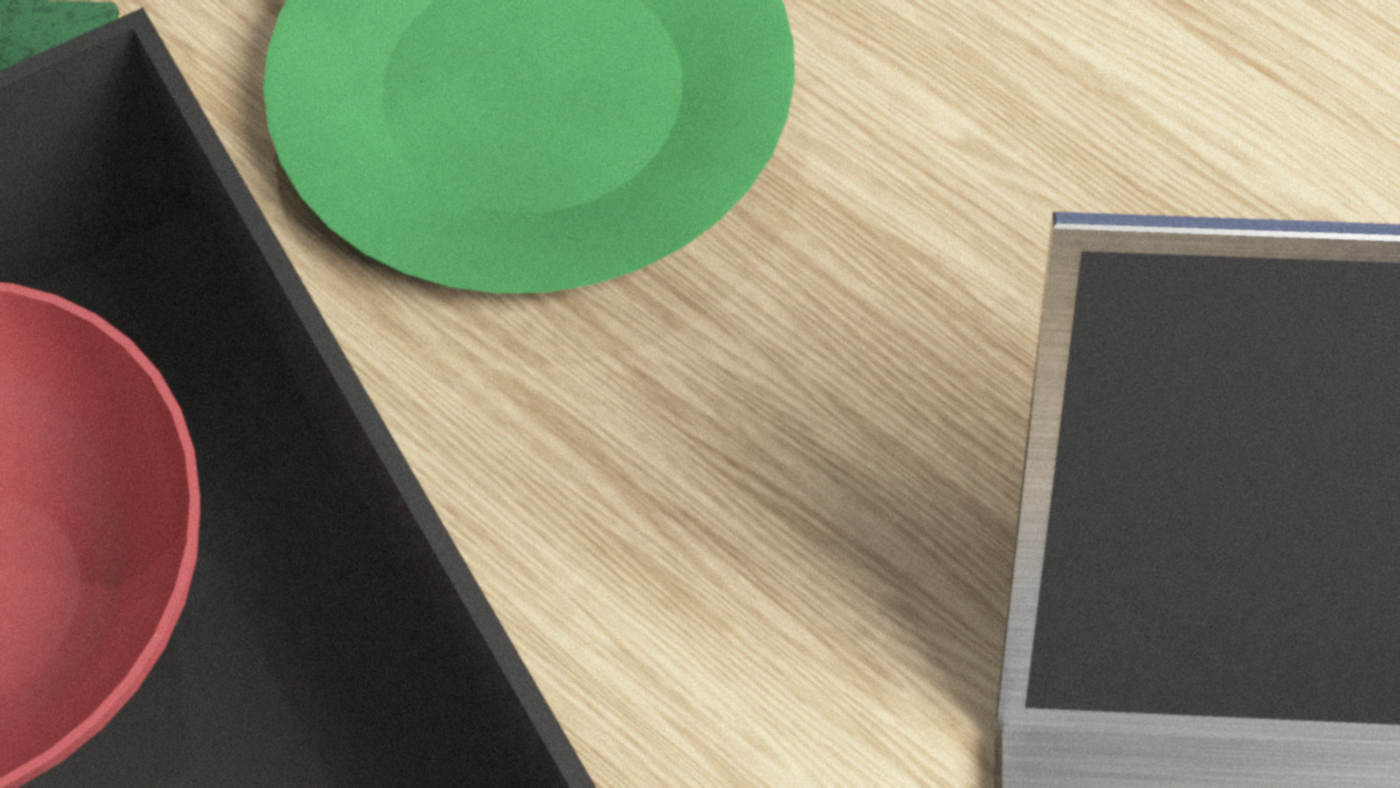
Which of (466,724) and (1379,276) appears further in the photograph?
(466,724)

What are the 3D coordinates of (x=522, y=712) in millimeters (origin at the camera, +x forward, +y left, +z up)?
(784, 55, -99)

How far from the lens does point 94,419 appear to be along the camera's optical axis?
2.802ft

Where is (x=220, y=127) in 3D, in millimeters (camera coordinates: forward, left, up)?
(1027, 195, 109)

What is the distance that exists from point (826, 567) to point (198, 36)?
35.5 centimetres

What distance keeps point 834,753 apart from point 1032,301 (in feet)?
0.664

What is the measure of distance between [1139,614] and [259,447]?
33.6cm

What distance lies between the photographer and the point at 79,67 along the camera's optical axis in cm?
90.4

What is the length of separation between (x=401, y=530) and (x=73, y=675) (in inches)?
4.67

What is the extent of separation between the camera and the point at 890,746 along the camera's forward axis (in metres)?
0.892

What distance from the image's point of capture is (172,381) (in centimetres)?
96.6

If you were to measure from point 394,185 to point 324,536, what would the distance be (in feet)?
0.501

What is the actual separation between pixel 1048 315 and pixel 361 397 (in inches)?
8.96

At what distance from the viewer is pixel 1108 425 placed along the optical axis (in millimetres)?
788

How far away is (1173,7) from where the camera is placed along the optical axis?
1045mm

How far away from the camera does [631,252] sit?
3.196ft

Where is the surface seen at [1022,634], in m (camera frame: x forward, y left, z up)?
(0.852, -0.109, -0.081)

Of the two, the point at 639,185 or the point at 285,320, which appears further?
the point at 639,185

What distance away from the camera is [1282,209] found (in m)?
0.996

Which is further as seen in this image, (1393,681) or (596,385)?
(596,385)

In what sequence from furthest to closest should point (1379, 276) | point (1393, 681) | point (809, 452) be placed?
1. point (809, 452)
2. point (1393, 681)
3. point (1379, 276)

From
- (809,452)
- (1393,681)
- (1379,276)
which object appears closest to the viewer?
(1379,276)

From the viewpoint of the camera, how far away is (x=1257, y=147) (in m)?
1.011
